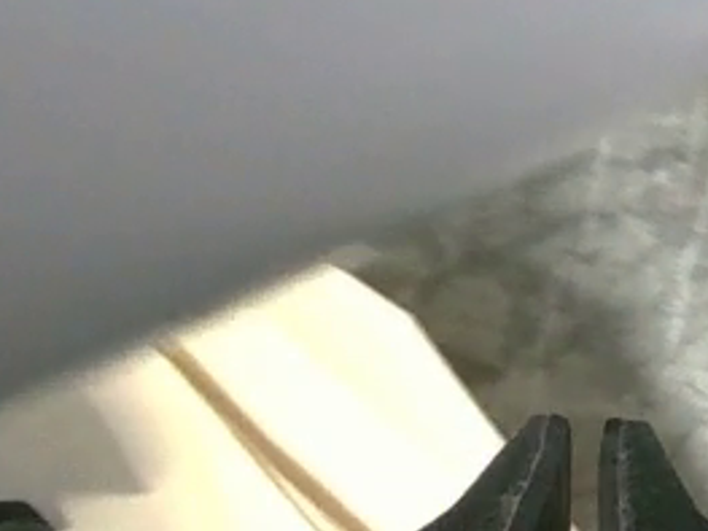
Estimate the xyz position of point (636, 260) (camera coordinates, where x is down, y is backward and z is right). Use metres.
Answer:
(-0.001, -0.197, 0.049)

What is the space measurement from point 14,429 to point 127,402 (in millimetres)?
41

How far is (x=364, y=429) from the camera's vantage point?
24.2 cm

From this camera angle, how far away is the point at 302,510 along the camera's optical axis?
0.839ft

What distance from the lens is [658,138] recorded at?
0.620ft

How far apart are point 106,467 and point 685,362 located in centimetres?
14.8

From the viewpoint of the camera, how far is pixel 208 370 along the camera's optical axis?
261 millimetres

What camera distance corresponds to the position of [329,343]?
0.241m

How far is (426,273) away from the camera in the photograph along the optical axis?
0.733 ft

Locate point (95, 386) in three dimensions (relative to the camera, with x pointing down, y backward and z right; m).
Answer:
(0.027, -0.283, -0.056)

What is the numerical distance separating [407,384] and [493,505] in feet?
0.410

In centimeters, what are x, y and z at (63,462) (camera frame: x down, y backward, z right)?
(4.7, -29.8, -6.6)

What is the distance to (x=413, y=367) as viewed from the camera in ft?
0.759

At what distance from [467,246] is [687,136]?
0.049 m

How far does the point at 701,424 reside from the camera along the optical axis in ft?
0.652

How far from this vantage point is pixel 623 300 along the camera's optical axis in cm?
20.1
